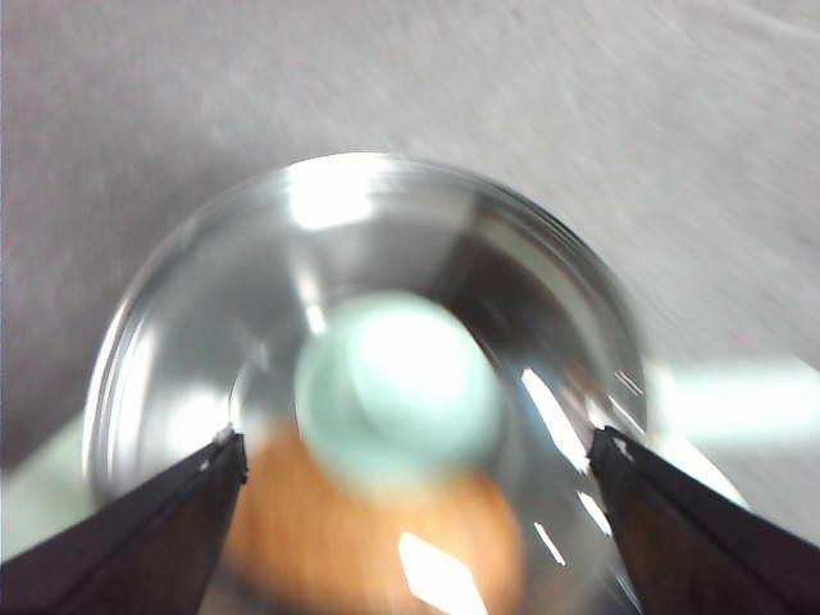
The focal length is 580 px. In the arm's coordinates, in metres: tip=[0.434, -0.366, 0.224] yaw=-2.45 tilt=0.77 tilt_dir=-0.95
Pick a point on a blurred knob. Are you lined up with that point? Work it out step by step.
Blurred knob: pixel (399, 390)
Going straight down, the gripper lands at: (418, 462)
Gap right in the picture ≈ -0.005 m
Gap up in the picture ≈ 0.014 m
Picture right, in the arm's axes = (cos(yaw), sin(yaw)) = (cos(-2.45), sin(-2.45)) = (-0.770, -0.638)
Picture up, in the arm's axes = (-sin(yaw), cos(yaw)) = (0.638, -0.770)
Move = gap right × picture right + gap up × picture up = -0.005 × (-0.770, -0.638) + 0.014 × (0.638, -0.770) = (0.013, -0.008) m
Goal = tip + move = (0.434, -0.366) + (0.013, -0.008) = (0.447, -0.374) m
Length of the move = √(0.013² + (-0.008)²) = 0.015 m
Lined up (within 0.02 m)? 0.015 < 0.02, so yes
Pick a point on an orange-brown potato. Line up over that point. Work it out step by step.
Orange-brown potato: pixel (377, 532)
Going straight down, the gripper lands at: (418, 462)
Gap right in the picture ≈ -0.009 m
Gap up in the picture ≈ -0.014 m
Picture right, in the arm's axes = (cos(yaw), sin(yaw)) = (cos(-2.45), sin(-2.45)) = (-0.770, -0.638)
Picture up, in the arm's axes = (-sin(yaw), cos(yaw)) = (0.638, -0.770)
Move = gap right × picture right + gap up × picture up = -0.009 × (-0.770, -0.638) + (-0.014) × (0.638, -0.770) = (-0.002, 0.017) m
Goal = tip + move = (0.434, -0.366) + (-0.002, 0.017) = (0.432, -0.349) m
Length of the move = √((-0.002)² + 0.017²) = 0.017 m
Lined up before the move (within 0.02 m)? 0.017 < 0.02, so yes
